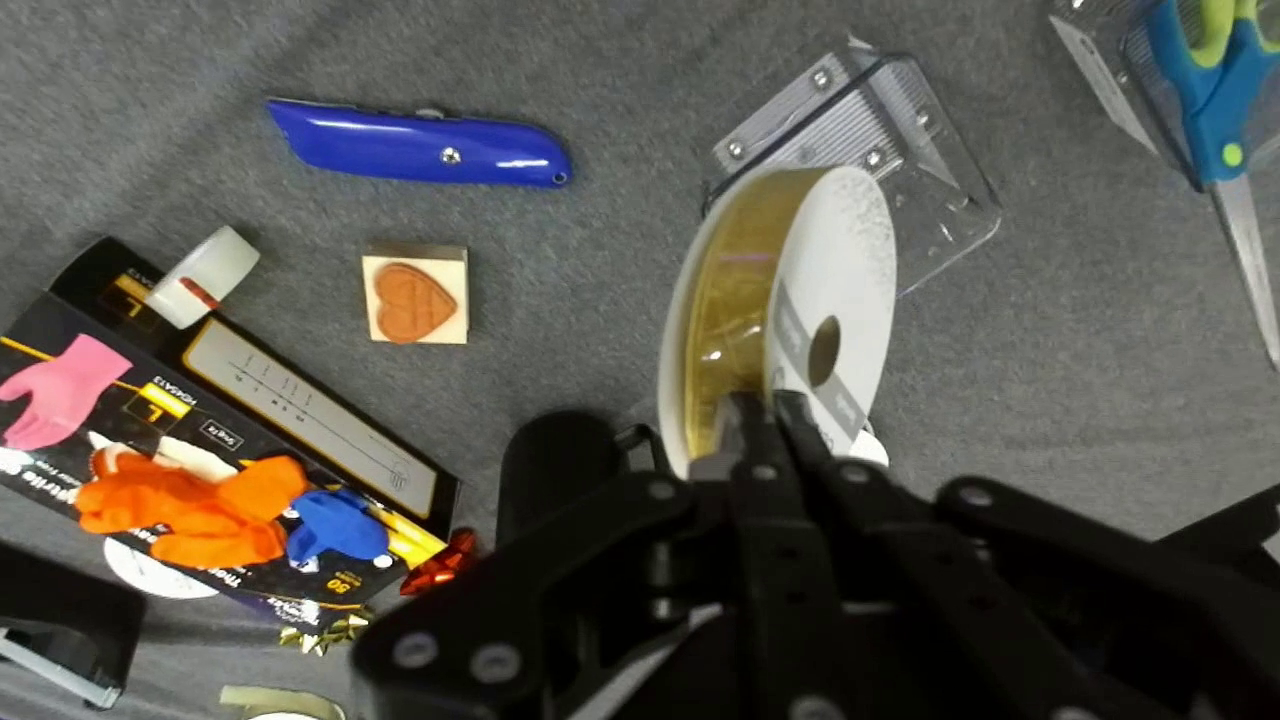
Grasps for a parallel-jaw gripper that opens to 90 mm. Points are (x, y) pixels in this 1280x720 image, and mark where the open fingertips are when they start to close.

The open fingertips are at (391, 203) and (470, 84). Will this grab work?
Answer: Yes

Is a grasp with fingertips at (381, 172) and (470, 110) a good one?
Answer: No

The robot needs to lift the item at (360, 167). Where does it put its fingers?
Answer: [[421, 83], [428, 195]]

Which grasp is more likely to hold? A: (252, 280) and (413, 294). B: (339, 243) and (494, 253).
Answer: B

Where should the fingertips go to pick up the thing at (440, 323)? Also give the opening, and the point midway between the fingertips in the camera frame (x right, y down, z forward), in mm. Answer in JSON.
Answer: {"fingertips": [[351, 285], [488, 291]], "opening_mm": 74, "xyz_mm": [-122, -42, 410]}

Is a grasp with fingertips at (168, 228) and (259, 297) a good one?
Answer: Yes

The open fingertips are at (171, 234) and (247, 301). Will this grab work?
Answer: Yes

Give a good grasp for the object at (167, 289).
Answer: [[169, 239], [243, 300]]

